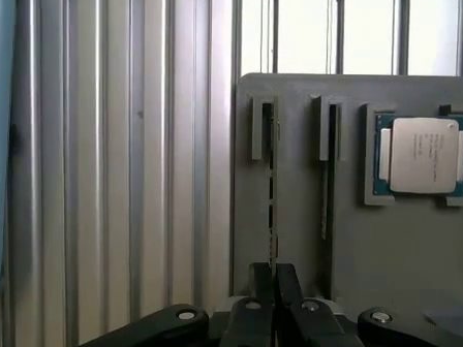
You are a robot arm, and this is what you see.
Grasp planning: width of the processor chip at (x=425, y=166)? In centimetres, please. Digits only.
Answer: 3.9
